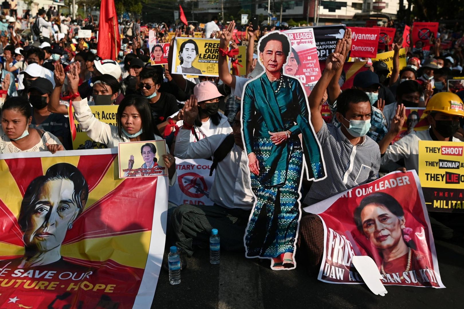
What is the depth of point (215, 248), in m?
4.04
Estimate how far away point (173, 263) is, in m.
3.65
